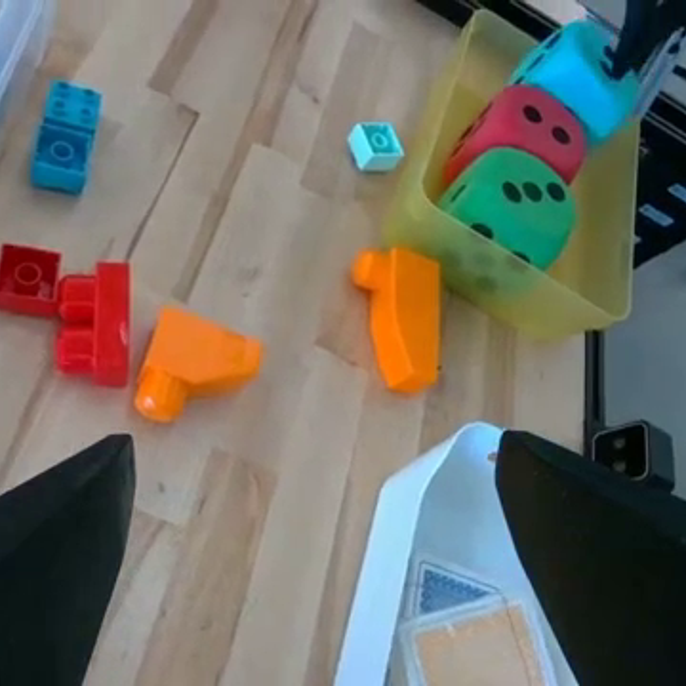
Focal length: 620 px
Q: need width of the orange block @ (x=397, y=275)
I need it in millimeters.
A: 46 millimeters
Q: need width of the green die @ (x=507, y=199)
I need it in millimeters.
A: 83 millimeters
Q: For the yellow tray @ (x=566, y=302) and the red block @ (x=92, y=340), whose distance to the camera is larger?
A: the yellow tray
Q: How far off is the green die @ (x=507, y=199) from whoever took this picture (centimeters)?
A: 41.9 centimeters
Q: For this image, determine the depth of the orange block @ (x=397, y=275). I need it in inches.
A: 16.6 inches
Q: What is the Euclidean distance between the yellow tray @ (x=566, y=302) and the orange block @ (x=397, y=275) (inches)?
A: 5.1 inches
